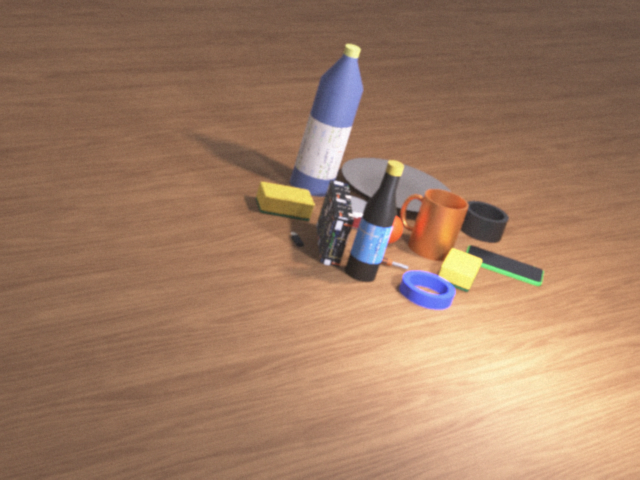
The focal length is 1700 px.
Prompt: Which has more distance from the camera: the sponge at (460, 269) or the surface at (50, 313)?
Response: sponge at (460, 269)

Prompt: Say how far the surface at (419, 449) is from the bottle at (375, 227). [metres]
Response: 0.57

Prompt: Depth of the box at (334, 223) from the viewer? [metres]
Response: 3.13

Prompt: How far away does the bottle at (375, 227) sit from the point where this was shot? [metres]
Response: 3.09

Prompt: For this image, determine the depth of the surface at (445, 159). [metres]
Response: 3.84

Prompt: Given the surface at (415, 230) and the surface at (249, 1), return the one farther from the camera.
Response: surface at (249, 1)

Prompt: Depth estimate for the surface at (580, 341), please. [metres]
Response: 3.17

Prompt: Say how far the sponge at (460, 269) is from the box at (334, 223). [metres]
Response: 0.28

